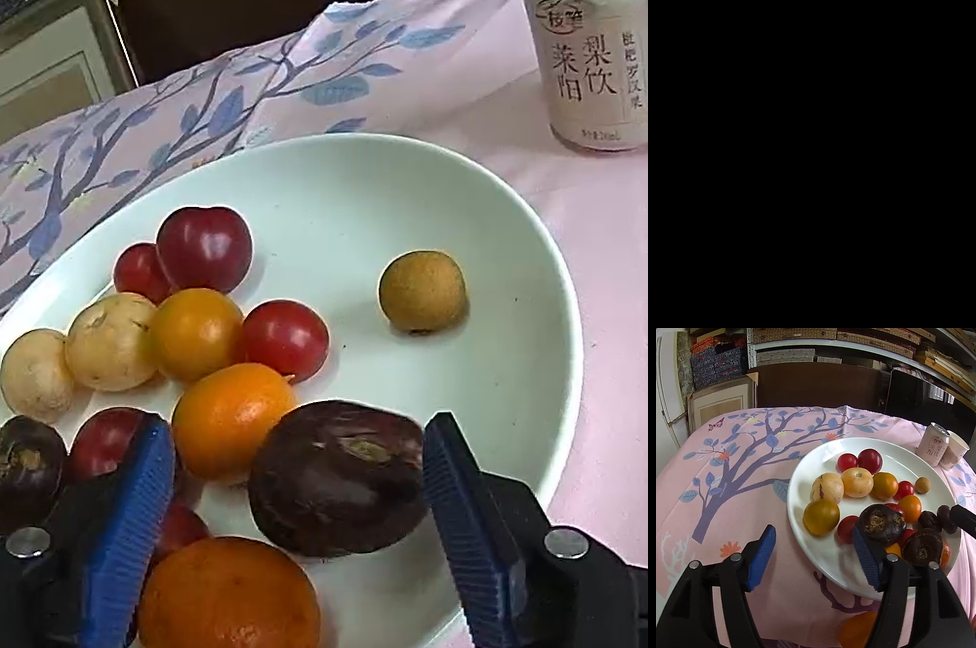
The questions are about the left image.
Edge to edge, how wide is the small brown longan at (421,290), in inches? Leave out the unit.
1.2
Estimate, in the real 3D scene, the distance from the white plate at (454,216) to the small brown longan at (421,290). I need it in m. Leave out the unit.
0.040
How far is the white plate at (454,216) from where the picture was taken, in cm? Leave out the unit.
21.9
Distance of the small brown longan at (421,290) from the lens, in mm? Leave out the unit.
194
